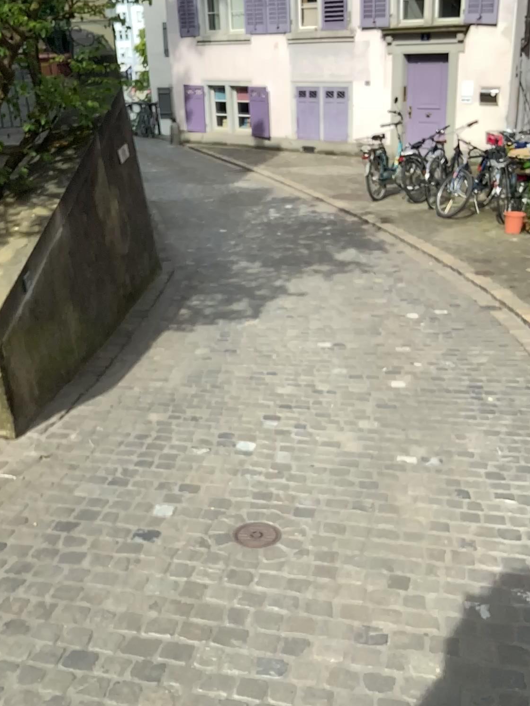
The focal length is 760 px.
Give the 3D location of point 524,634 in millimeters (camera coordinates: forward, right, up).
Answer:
(2330, 795, -863)

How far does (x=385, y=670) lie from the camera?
218 cm

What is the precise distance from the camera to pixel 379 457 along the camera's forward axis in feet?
11.8

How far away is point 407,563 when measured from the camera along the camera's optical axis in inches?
107

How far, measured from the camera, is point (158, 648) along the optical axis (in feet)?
7.45

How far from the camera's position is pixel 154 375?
15.4 feet

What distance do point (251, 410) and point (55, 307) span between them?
52.2 inches

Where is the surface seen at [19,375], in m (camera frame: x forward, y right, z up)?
(3.77, -1.22, -0.11)

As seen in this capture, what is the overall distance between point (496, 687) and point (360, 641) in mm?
403

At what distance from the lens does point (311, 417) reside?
408cm

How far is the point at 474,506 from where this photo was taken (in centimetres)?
312

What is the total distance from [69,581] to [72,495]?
2.04ft

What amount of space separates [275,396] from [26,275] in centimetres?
152

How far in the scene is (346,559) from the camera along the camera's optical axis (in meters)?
2.73

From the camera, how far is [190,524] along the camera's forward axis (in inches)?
117

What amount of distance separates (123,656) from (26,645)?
300 mm

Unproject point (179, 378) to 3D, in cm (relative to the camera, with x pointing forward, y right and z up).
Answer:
(464, -52, -16)
